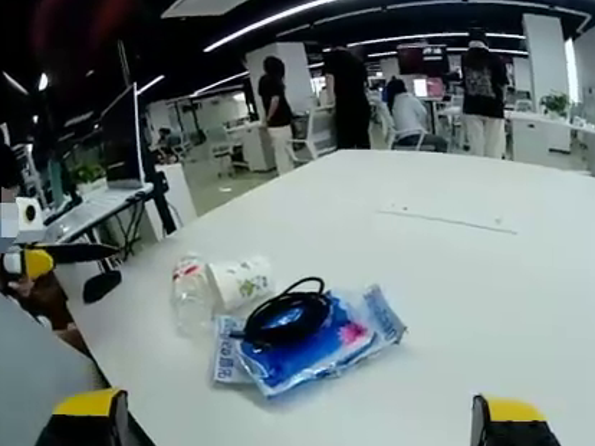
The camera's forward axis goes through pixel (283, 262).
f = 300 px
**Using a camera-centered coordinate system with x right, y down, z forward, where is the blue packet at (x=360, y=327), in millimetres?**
71, 67, 322

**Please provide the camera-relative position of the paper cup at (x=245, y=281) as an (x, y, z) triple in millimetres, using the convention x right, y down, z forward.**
-65, 20, 391

